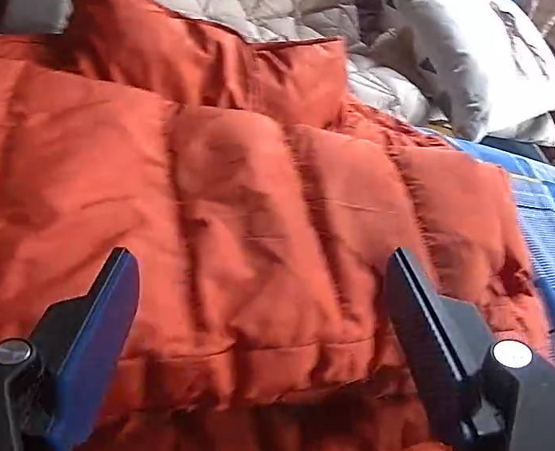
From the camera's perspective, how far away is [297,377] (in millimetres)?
177

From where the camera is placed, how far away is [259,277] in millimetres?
183

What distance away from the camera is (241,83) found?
30.9cm

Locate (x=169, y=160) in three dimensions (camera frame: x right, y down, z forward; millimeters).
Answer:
(-47, -28, 208)

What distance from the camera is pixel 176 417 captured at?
181 millimetres

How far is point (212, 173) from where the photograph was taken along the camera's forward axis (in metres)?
0.209

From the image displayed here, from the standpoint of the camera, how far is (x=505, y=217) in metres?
0.346

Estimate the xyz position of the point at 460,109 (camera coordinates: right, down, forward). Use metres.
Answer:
(0.291, -0.175, 0.727)

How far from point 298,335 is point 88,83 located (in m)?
0.142

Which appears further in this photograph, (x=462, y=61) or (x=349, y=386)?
(x=462, y=61)

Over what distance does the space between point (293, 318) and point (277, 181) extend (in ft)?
0.225

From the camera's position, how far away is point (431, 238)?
0.826 ft

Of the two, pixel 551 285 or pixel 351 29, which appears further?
pixel 351 29

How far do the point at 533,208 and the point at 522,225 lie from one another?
56 mm

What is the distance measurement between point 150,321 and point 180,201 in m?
0.060

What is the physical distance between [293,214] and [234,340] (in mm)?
68

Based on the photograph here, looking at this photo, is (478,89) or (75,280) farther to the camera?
(478,89)

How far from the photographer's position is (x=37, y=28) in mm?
403

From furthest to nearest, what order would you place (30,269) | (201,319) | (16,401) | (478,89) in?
1. (478,89)
2. (201,319)
3. (30,269)
4. (16,401)

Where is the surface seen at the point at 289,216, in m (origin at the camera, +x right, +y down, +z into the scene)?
(0.005, -0.004, 0.209)

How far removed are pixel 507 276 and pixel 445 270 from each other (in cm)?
11.1

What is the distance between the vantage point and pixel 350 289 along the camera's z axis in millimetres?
204

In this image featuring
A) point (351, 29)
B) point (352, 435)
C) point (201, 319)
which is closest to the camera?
point (201, 319)
